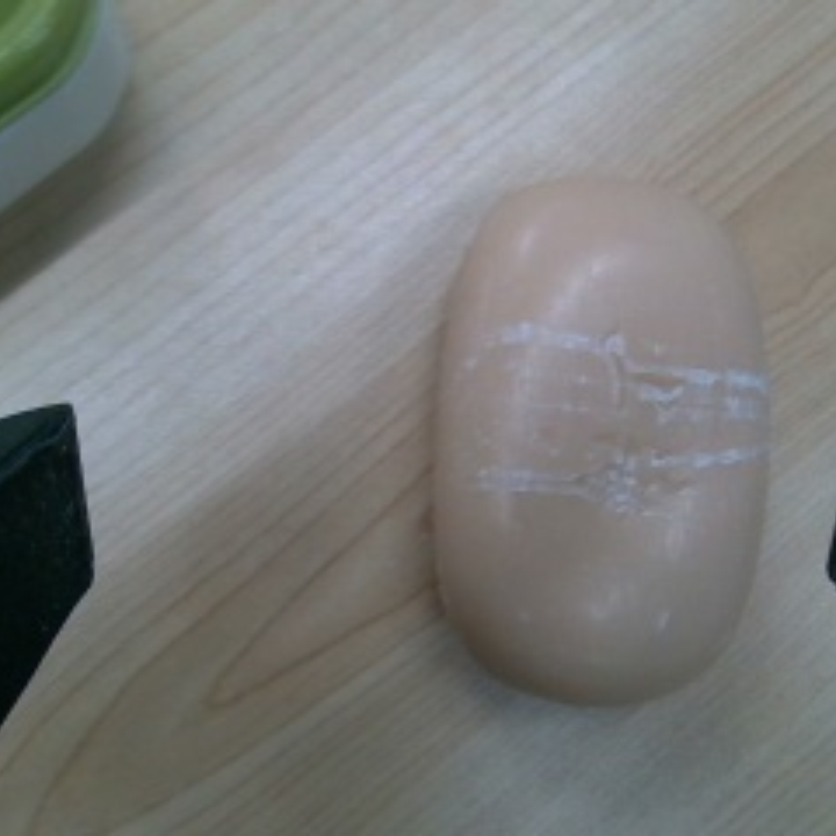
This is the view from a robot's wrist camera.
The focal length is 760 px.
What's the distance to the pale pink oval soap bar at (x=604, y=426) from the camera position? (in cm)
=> 12.3 cm
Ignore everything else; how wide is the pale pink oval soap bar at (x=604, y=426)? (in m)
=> 0.057 m
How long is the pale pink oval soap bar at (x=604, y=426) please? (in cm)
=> 9.1 cm
